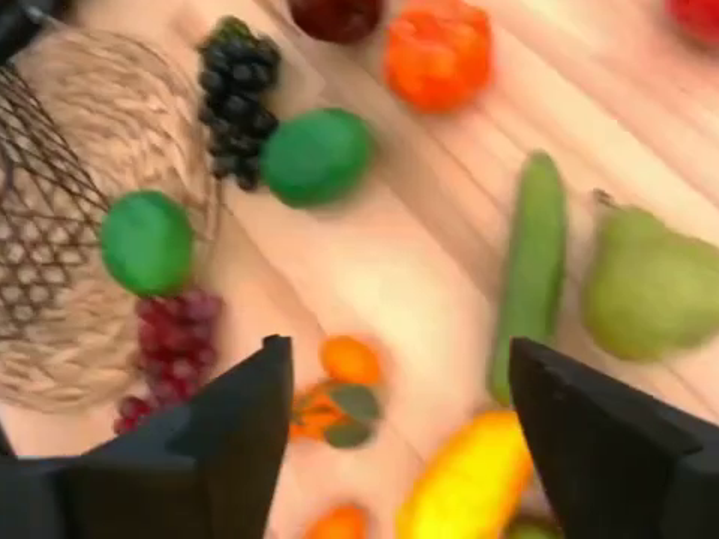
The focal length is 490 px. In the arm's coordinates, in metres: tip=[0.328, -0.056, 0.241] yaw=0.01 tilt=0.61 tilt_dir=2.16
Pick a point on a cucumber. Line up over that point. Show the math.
Cucumber: at (531, 298)
Spot straight below the gripper: (503, 346)
Gap right in the picture ≈ 0.020 m
Gap up in the picture ≈ 0.031 m
Picture right, in the arm's axes = (cos(yaw), sin(yaw)) = (cos(0.01), sin(0.01)) = (1.000, 0.010)
Picture up, in the arm's axes = (-sin(yaw), cos(yaw)) = (-0.010, 1.000)
Move = gap right × picture right + gap up × picture up = 0.020 × (1.000, 0.010) + 0.031 × (-0.010, 1.000) = (0.020, 0.031) m
New position = tip + move = (0.328, -0.056) + (0.020, 0.031) = (0.348, -0.025) m
Distance to move = √(0.020² + 0.031²) = 0.037 m
Lined up before moving (within 0.02 m)? 0.037 ≥ 0.02, so no
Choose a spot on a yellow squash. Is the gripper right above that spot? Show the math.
Yellow squash: at (460, 506)
Spot straight below the gripper: (503, 346)
Gap right in the picture ≈ -0.024 m
Gap up in the picture ≈ -0.095 m
Picture right, in the arm's axes = (cos(yaw), sin(yaw)) = (cos(0.01), sin(0.01)) = (1.000, 0.010)
Picture up, in the arm's axes = (-sin(yaw), cos(yaw)) = (-0.010, 1.000)
Move = gap right × picture right + gap up × picture up = -0.024 × (1.000, 0.010) + (-0.095) × (-0.010, 1.000) = (-0.023, -0.095) m
New position = tip + move = (0.328, -0.056) + (-0.023, -0.095) = (0.305, -0.151) m
Distance to move = √((-0.023)² + (-0.095)²) = 0.098 m
Lined up (within 0.02 m)? 0.098 ≥ 0.02, so no
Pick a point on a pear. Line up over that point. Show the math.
Pear: at (662, 291)
Spot straight below the gripper: (503, 346)
Gap right in the picture ≈ 0.086 m
Gap up in the picture ≈ 0.029 m
Picture right, in the arm's axes = (cos(yaw), sin(yaw)) = (cos(0.01), sin(0.01)) = (1.000, 0.010)
Picture up, in the arm's axes = (-sin(yaw), cos(yaw)) = (-0.010, 1.000)
Move = gap right × picture right + gap up × picture up = 0.086 × (1.000, 0.010) + 0.029 × (-0.010, 1.000) = (0.086, 0.030) m
New position = tip + move = (0.328, -0.056) + (0.086, 0.030) = (0.414, -0.026) m
Distance to move = √(0.086² + 0.030²) = 0.091 m
Lined up before moving (within 0.02 m)? 0.091 ≥ 0.02, so no
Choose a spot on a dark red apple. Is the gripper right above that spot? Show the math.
Dark red apple: at (337, 21)
Spot straight below the gripper: (503, 346)
Gap right in the picture ≈ -0.102 m
Gap up in the picture ≈ 0.234 m
Picture right, in the arm's axes = (cos(yaw), sin(yaw)) = (cos(0.01), sin(0.01)) = (1.000, 0.010)
Picture up, in the arm's axes = (-sin(yaw), cos(yaw)) = (-0.010, 1.000)
Move = gap right × picture right + gap up × picture up = -0.102 × (1.000, 0.010) + 0.234 × (-0.010, 1.000) = (-0.104, 0.233) m
New position = tip + move = (0.328, -0.056) + (-0.104, 0.233) = (0.224, 0.177) m
Distance to move = √((-0.104)² + 0.233²) = 0.255 m
Lined up (within 0.02 m)? 0.255 ≥ 0.02, so no
